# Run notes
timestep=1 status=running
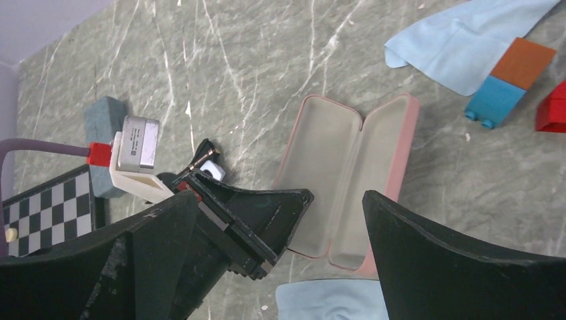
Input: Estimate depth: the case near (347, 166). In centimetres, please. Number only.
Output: 30.7
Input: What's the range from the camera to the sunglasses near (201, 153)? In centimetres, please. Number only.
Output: 39.9
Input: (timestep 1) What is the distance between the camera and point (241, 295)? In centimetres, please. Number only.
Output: 35.9
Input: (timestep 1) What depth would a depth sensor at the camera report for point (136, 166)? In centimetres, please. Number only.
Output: 20.1
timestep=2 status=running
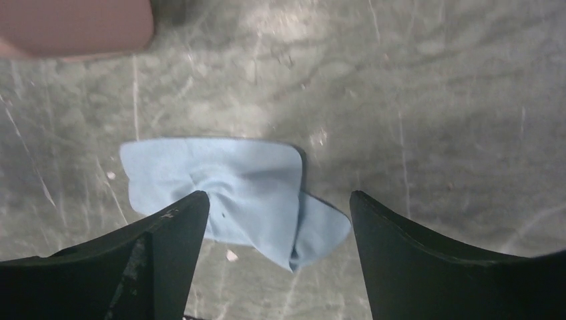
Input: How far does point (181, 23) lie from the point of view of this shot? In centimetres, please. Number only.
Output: 14.8
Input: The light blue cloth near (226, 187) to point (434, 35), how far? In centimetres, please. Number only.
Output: 13.3
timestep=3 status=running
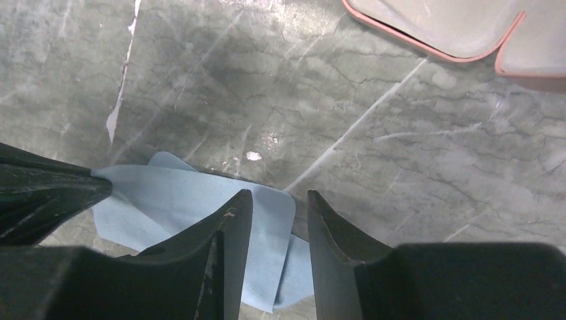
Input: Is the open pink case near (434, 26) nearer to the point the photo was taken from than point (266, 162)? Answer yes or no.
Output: yes
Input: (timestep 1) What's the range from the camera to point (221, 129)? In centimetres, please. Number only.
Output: 40.8
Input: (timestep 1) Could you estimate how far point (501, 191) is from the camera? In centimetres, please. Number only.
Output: 26.3
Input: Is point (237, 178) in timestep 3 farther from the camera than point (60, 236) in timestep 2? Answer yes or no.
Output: no
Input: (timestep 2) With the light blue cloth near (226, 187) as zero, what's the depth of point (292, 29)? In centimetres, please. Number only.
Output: -4.7
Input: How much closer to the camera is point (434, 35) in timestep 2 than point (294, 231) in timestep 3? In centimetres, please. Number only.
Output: 4.9
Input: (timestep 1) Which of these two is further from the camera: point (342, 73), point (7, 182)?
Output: point (7, 182)
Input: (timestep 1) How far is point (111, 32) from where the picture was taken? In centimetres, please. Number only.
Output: 55.2
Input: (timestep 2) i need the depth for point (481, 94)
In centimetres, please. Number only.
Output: 11.7
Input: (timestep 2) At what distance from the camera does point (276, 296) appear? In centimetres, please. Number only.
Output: 20.3
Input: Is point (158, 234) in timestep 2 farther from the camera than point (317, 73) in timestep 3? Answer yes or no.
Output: no
